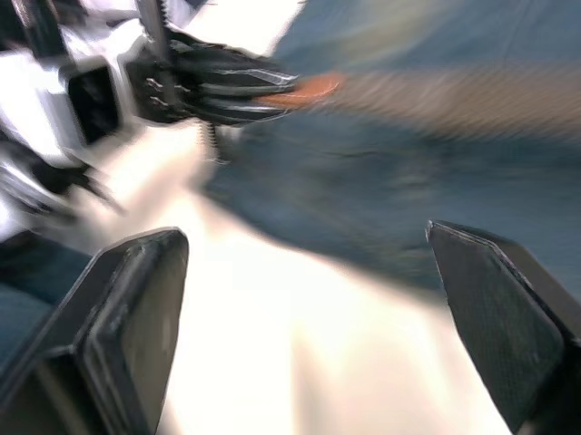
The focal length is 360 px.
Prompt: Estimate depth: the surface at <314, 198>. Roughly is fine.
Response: It's about 259 mm away.

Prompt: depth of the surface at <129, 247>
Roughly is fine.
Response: Estimated at 72 mm.

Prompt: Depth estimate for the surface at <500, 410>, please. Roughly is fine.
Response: Maybe 71 mm.

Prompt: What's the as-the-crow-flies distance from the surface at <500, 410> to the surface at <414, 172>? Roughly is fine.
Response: Looks like 158 mm.

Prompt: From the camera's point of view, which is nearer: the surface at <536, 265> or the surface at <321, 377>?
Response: The surface at <536, 265> is closer to the camera.

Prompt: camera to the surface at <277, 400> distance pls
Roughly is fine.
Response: About 198 mm from the camera.

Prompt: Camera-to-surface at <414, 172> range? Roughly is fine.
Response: About 212 mm.

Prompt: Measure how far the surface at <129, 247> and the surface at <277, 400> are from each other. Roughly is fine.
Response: Around 162 mm, point to point.

